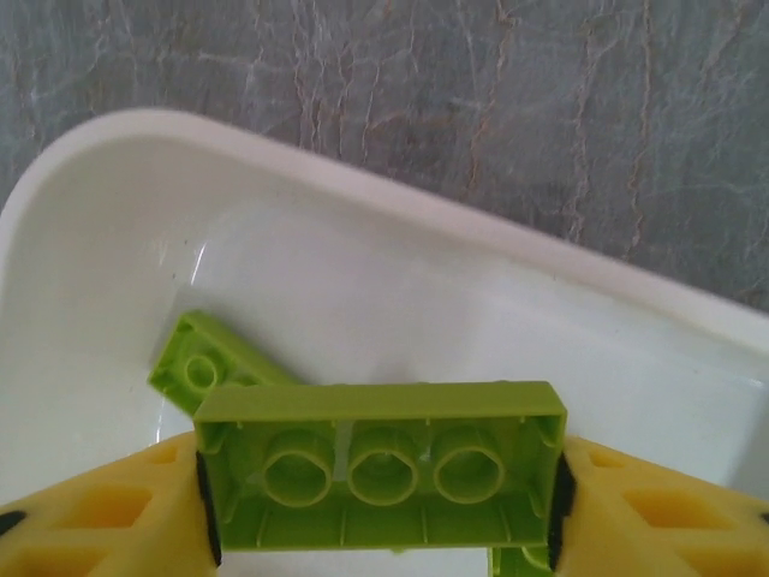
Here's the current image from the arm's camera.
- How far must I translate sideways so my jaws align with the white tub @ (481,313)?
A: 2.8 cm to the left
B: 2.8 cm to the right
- B: 2.8 cm to the right
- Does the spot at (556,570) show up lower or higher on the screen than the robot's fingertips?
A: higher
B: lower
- B: lower
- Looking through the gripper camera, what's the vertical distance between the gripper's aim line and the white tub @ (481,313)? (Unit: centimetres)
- 0.1 cm up
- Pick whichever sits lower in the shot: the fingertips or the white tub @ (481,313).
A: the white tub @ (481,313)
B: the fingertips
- B: the fingertips
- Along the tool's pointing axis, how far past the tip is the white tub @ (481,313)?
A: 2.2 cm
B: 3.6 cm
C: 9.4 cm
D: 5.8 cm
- D: 5.8 cm
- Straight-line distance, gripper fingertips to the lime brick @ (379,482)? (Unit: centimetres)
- 0.7 cm
